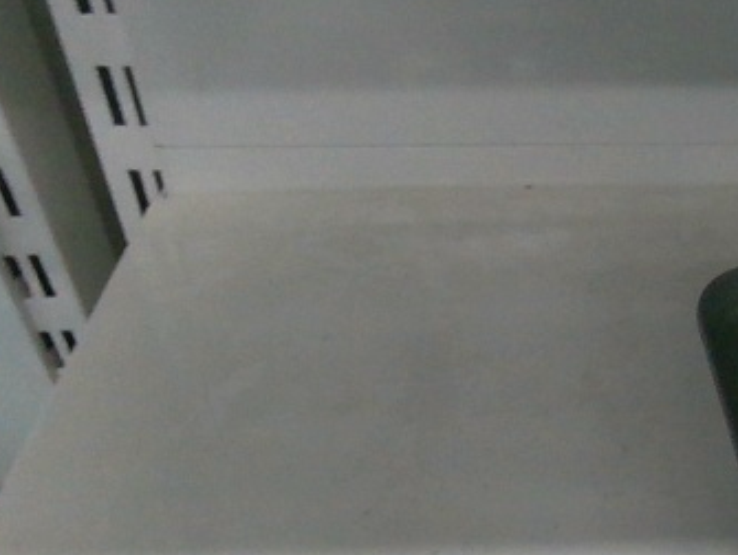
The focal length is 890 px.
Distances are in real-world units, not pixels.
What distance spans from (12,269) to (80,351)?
6.07 inches

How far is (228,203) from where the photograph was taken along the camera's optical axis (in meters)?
0.423

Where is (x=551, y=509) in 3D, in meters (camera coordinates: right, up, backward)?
(0.054, -0.069, -0.255)

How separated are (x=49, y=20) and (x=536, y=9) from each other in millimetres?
210

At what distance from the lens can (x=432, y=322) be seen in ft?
1.106

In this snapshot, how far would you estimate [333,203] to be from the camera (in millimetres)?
415

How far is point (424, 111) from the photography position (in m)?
0.402

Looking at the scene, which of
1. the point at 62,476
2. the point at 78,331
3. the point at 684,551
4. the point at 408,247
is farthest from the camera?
the point at 78,331

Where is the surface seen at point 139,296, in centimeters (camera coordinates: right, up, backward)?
(-8.9, -0.8, -37.1)

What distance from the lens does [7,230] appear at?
1.517 ft

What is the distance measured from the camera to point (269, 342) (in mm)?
337

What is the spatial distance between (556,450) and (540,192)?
163 millimetres

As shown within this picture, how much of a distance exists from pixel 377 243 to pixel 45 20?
0.174m

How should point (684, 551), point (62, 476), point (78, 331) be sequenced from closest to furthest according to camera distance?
1. point (684, 551)
2. point (62, 476)
3. point (78, 331)

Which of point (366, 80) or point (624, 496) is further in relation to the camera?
point (366, 80)

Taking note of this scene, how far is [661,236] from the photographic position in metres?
0.369

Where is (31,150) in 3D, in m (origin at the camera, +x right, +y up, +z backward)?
(-0.151, 0.056, -0.445)

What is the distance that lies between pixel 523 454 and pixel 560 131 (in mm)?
177

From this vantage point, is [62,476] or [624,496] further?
[62,476]

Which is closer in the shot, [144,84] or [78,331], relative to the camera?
[144,84]

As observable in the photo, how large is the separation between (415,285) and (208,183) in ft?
0.411

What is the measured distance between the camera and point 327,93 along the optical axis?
404 mm

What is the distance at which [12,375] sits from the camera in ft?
1.679
